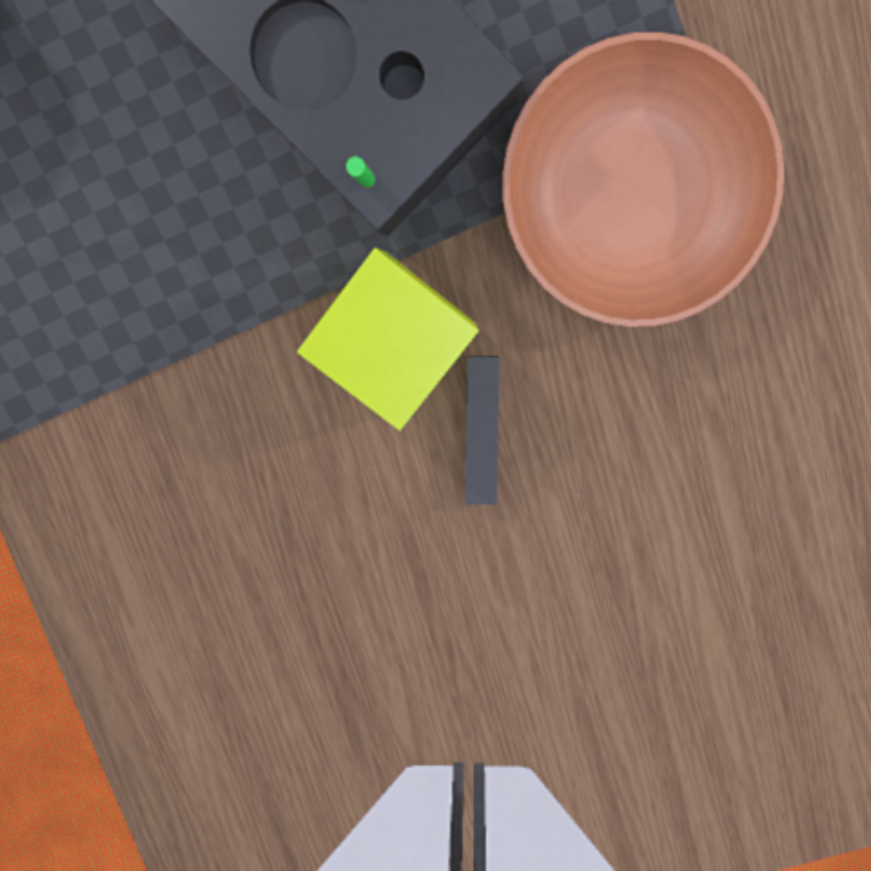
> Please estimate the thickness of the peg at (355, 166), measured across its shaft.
0.7 centimeters.
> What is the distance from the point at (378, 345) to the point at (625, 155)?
15.5 centimeters.
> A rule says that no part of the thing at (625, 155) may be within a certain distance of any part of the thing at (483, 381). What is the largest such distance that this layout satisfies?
4.4 centimeters.
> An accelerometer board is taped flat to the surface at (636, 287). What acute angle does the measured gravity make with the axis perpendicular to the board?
37°.
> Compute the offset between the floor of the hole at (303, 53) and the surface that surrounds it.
0.8 centimeters.
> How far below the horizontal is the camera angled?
79°.
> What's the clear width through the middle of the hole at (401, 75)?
1.9 centimeters.
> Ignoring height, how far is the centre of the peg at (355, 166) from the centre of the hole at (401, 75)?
4.4 centimeters.
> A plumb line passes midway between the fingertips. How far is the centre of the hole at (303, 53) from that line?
15.7 centimeters.
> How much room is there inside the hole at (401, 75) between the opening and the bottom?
2.2 centimeters.
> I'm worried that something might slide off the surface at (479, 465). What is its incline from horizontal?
0°.
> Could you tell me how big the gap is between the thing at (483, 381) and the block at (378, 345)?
0.7 centimeters.
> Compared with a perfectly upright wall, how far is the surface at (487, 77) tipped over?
90°.
